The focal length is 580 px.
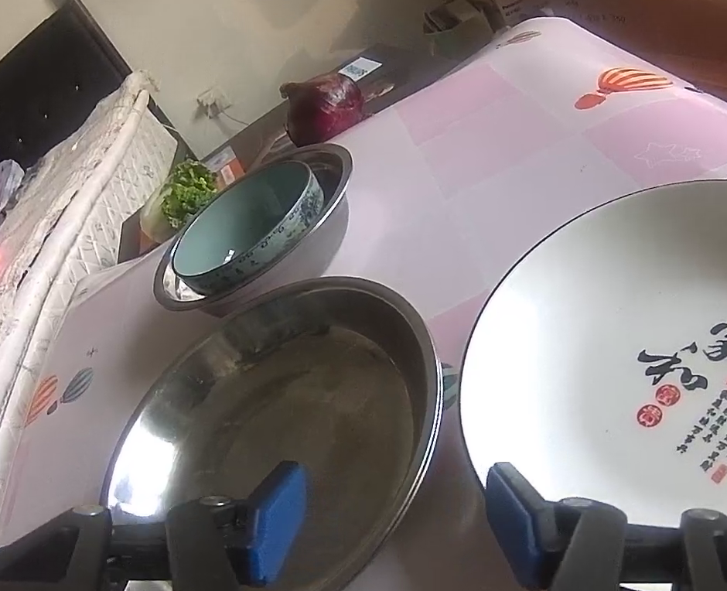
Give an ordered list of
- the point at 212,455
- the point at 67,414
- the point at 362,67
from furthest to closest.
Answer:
the point at 362,67 → the point at 67,414 → the point at 212,455

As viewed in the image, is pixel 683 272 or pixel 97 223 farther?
pixel 97 223

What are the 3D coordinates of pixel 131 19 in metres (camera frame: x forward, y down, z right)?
(1.642, -0.914, -0.762)

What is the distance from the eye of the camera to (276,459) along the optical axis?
0.934 feet

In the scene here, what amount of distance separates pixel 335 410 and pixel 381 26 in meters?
1.823

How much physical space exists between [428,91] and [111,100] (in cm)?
133.5

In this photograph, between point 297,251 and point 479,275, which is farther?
point 297,251

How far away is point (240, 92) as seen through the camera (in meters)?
1.866

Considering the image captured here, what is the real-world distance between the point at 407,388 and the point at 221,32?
71.33 inches

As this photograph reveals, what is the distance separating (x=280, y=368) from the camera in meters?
0.322

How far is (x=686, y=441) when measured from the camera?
0.187 meters

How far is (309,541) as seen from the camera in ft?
0.769

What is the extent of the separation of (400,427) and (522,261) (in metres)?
0.092

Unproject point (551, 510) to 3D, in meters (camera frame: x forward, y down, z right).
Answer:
(0.092, 0.037, 0.033)

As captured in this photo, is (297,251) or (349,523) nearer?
(349,523)

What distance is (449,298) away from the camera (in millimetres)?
313

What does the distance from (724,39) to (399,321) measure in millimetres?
837

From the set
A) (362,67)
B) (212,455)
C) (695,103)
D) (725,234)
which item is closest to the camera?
(725,234)

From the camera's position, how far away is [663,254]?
238mm

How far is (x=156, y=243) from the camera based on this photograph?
0.777 meters

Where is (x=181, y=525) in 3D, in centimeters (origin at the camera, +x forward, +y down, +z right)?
(8.5, 3.6, -3.0)

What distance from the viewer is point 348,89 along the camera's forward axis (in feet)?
2.135

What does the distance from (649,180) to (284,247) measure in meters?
0.219
